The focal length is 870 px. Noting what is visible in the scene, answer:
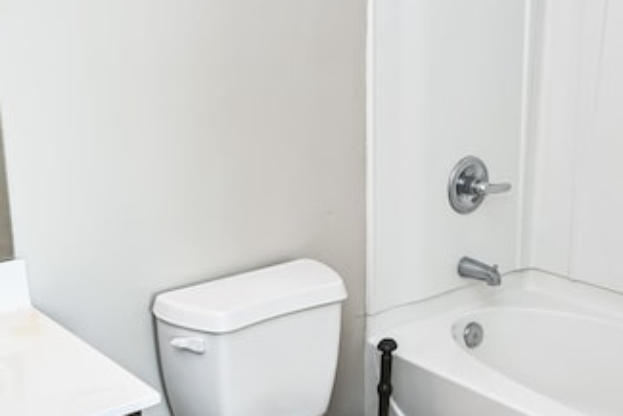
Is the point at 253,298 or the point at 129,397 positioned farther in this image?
the point at 253,298

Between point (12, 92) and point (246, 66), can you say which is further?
point (246, 66)

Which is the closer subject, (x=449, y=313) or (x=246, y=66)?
(x=246, y=66)

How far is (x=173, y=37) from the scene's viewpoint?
1.97m

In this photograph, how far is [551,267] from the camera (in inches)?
111

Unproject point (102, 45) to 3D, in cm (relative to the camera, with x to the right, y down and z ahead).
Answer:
(-45, -35, 186)

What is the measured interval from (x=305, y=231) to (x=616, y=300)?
1031 millimetres

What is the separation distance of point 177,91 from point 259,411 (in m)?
0.79

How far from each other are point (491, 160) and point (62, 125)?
4.57ft

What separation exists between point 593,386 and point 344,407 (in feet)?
2.56

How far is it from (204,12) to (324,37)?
0.37m

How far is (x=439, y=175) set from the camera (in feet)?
8.47

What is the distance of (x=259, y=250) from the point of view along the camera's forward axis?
2.25 meters

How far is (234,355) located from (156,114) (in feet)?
1.92

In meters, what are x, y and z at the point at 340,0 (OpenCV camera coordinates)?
(0.07, -0.53, 2.26)

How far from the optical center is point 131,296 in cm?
204

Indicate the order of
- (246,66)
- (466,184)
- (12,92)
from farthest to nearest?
1. (466,184)
2. (246,66)
3. (12,92)

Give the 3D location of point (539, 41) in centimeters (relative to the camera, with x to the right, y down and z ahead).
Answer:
(70, -51, 270)

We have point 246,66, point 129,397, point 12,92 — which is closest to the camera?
point 129,397

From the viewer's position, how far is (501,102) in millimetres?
2679

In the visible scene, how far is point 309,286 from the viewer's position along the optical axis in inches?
83.5

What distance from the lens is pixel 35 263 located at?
6.09ft

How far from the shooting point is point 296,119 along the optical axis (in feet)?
7.37
